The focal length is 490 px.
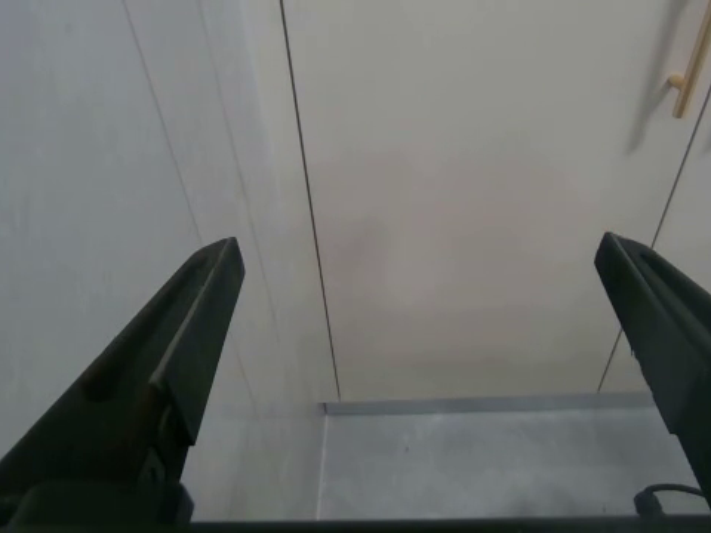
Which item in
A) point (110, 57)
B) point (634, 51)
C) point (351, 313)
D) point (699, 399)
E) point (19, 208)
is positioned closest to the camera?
point (699, 399)

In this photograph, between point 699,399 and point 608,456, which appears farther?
point 608,456

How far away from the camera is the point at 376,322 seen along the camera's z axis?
24.26 inches

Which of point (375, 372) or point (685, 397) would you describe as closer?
point (685, 397)

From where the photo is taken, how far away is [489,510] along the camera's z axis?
0.699 meters

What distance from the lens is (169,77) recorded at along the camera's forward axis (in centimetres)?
26.8

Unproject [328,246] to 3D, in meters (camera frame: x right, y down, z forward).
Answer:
(-0.029, -0.023, 0.542)

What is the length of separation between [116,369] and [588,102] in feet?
1.562

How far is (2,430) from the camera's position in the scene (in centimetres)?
15.7

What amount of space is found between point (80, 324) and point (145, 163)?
0.289 ft

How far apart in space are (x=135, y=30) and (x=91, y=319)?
0.138 metres

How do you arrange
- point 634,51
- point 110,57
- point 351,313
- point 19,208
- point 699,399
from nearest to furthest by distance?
1. point 699,399
2. point 19,208
3. point 110,57
4. point 634,51
5. point 351,313

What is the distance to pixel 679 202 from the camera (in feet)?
1.660

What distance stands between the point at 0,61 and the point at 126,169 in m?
0.073

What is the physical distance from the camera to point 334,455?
0.764 m

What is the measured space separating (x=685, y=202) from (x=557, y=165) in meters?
0.163

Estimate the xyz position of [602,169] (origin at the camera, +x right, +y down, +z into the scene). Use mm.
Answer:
(258, -102, 484)

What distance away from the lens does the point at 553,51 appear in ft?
1.353

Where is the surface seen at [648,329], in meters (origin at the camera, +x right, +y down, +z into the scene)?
(0.064, 0.014, 0.100)

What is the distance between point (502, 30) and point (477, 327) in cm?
36.4

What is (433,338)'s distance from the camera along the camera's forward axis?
638 mm

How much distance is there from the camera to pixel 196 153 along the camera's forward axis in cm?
30.1

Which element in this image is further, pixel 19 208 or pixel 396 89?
pixel 396 89
